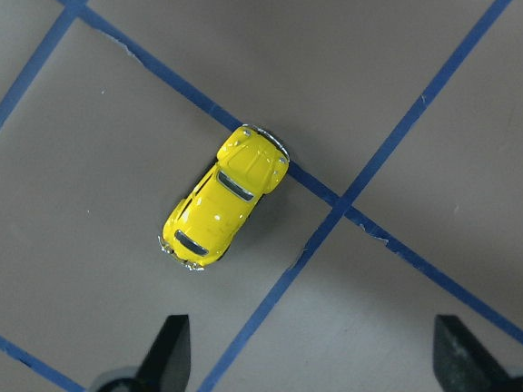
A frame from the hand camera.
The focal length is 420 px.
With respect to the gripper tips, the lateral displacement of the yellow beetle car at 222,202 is 0.050 meters to the left.
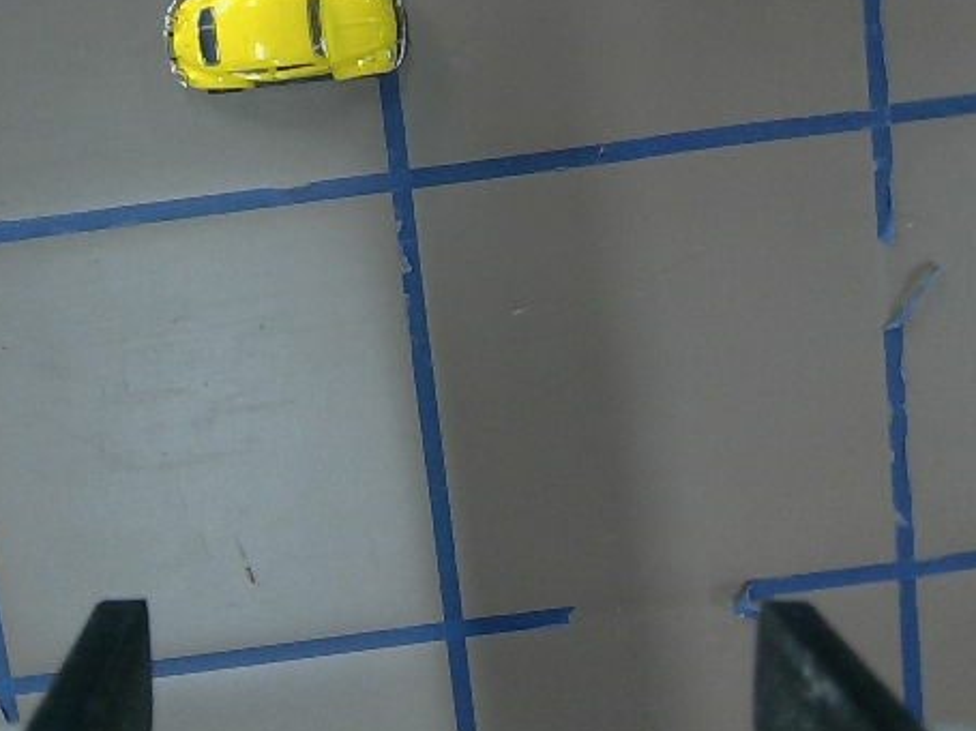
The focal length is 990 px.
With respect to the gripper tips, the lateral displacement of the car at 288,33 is 0.051 meters to the left.
